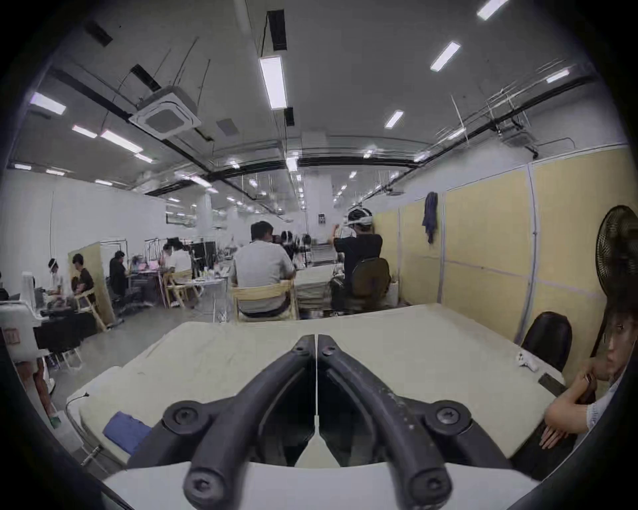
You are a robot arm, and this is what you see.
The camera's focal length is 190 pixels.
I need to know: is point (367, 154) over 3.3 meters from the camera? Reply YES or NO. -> YES.
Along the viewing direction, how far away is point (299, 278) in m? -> 2.53 meters.
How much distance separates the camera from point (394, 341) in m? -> 0.85 meters.
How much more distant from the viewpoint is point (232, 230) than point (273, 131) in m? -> 1.20 meters.
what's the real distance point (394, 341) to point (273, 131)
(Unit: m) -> 7.27 meters.
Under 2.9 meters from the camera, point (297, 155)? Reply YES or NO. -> NO.
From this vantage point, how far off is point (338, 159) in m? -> 6.13 meters.
